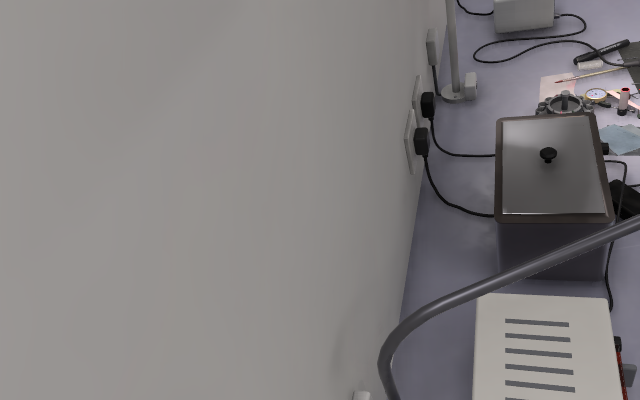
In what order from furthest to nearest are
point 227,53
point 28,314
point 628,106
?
point 628,106 > point 227,53 > point 28,314

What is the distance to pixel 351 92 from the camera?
0.591m

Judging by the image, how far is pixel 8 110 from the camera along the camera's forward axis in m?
0.189

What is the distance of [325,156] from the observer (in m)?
0.506

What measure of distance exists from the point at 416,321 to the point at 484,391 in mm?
216

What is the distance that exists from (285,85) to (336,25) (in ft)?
0.525

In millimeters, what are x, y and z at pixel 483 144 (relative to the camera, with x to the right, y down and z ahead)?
(334, -114, 1058)

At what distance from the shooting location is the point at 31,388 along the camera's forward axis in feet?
0.643

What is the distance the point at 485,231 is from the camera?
2.938 feet

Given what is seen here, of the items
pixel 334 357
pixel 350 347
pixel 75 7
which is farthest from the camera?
pixel 350 347

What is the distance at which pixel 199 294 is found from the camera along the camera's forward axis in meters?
0.301

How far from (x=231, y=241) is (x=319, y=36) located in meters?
0.249

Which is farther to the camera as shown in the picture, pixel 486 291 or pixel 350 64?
pixel 350 64

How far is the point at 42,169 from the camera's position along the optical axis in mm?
202

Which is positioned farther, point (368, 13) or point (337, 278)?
point (368, 13)

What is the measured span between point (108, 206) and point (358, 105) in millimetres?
423

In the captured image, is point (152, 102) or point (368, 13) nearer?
point (152, 102)

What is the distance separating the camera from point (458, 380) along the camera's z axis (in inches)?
28.36

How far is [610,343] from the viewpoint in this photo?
0.576 metres

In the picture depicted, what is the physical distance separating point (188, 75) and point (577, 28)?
1259 mm

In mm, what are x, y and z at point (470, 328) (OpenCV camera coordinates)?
(225, 192, 772)

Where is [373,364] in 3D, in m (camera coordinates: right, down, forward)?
(0.069, 0.211, 0.664)

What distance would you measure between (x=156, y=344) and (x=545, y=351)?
48.0 centimetres
